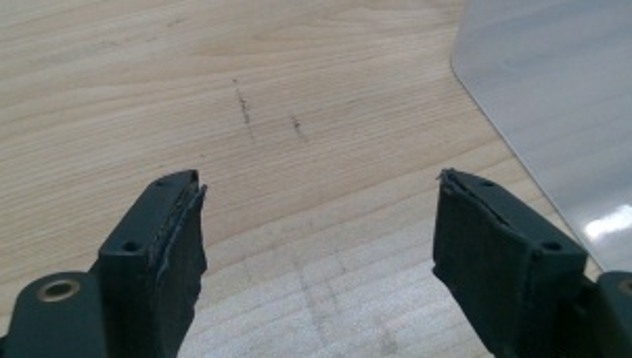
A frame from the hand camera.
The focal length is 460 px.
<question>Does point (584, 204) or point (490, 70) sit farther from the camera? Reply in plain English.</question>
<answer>Ranking point (584, 204) and point (490, 70) by depth, the farther comes out as point (490, 70).</answer>
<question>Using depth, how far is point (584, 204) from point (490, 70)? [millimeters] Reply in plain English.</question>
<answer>The direct distance between point (584, 204) and point (490, 70) works out to 66 mm.</answer>
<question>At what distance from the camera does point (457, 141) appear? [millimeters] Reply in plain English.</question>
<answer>Seen from the camera, point (457, 141) lies at a depth of 205 mm.</answer>
